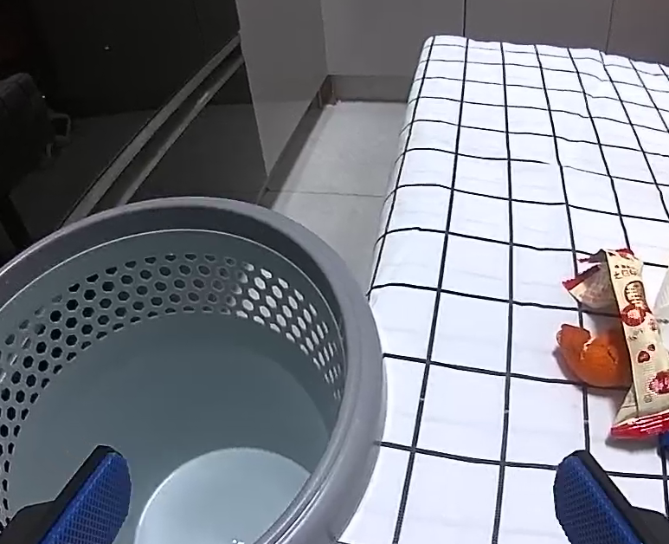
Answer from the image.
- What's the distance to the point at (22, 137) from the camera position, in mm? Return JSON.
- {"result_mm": 386}
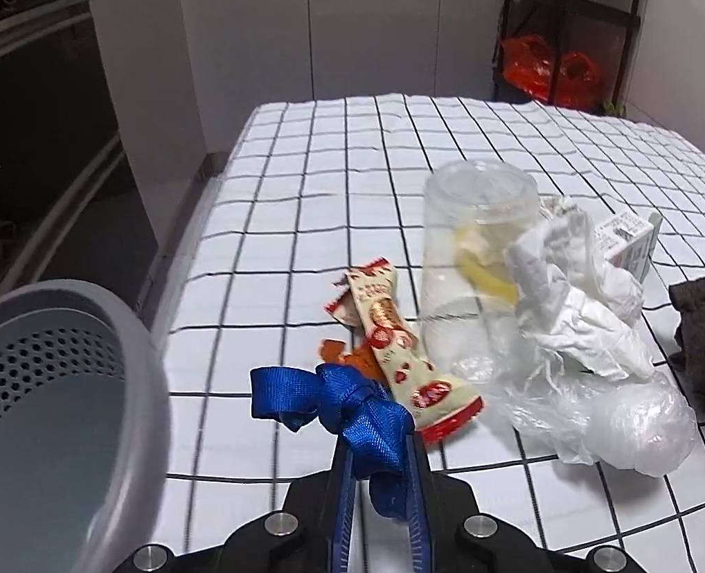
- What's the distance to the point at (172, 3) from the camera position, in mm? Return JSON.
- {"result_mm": 870}
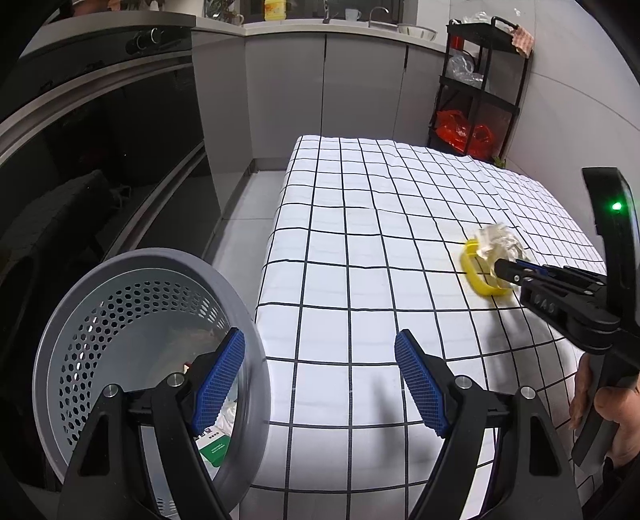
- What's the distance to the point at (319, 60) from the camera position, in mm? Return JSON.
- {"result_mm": 786}
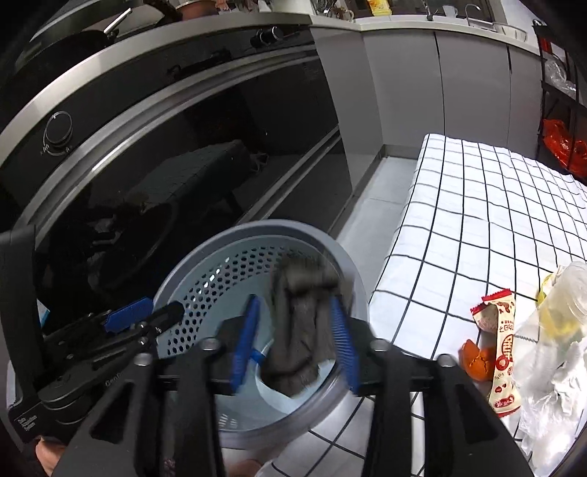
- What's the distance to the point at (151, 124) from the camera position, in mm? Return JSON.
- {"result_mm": 246}
